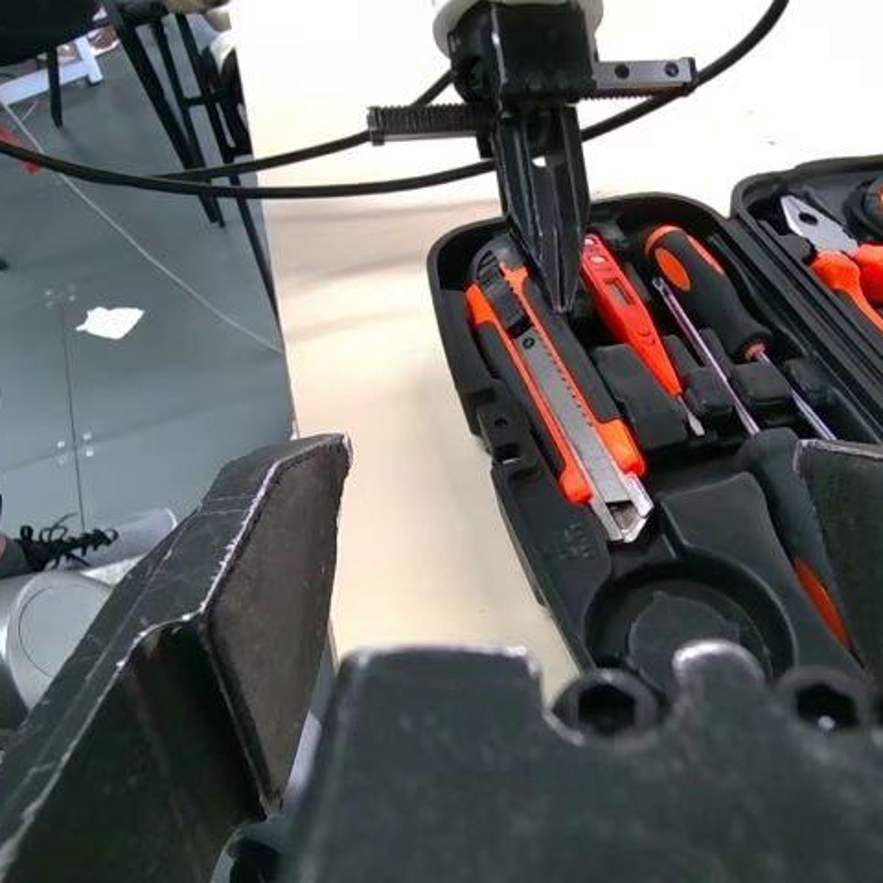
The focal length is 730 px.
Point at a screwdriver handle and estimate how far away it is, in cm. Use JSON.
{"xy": [709, 295], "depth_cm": 30.4}
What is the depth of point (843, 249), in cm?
32.6
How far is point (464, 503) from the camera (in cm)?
26.3
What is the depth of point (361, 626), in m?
0.231
